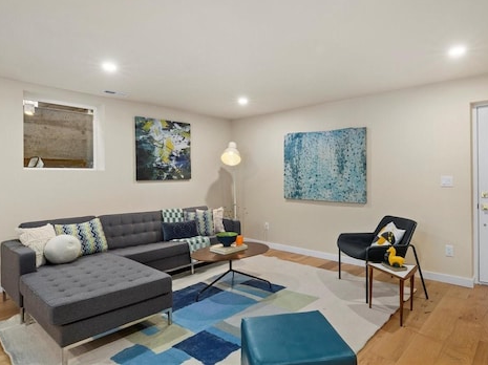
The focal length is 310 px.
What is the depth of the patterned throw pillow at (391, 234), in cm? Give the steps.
Opposite edges: (393, 221), (377, 245)
Real span ≈ 31.8 cm
Apparent span = √((393 − 377)² + (245 − 221)²) = 29 px
Depth = focal length × real span / apparent span = 310 × 31.8 / 29 = 339.9 cm
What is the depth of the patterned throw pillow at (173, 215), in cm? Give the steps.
Opposite edges: (161, 216), (185, 213)
Real span ≈ 34.4 cm
Apparent span = √((185 − 161)² + (216 − 213)²) = 24 px
Depth = focal length × real span / apparent span = 310 × 34.4 / 24 = 444.3 cm
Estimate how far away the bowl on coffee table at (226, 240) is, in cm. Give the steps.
Opposite edges: (216, 237), (237, 237)
Real span ≈ 23.3 cm
Apparent span = 237 − 216 = 21 px
Depth = focal length × real span / apparent span = 310 × 23.3 / 21 = 344.0 cm
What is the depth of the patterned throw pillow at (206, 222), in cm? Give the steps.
Opposite edges: (203, 209), (206, 235)
Real span ≈ 38.1 cm
Apparent span = √((206 − 203)² + (235 − 209)²) = 26 px
Depth = focal length × real span / apparent span = 310 × 38.1 / 26 = 454.3 cm
